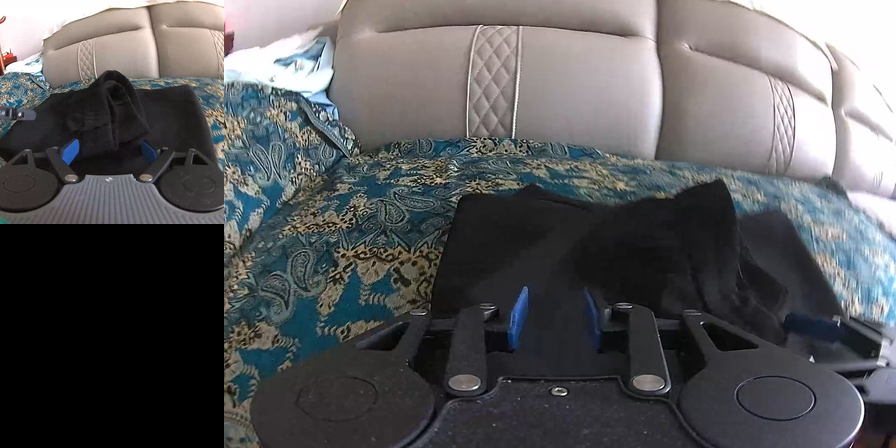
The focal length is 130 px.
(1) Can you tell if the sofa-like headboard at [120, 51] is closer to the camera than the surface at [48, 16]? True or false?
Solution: true
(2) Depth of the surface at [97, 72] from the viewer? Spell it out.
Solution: fifty-eight centimetres
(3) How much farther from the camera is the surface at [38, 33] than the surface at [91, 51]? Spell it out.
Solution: thirty-five centimetres
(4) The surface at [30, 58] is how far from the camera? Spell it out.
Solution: seventy-nine centimetres
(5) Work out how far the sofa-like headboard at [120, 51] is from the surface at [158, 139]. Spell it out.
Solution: forty-eight centimetres
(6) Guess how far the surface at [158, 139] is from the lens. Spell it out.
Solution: seventeen centimetres
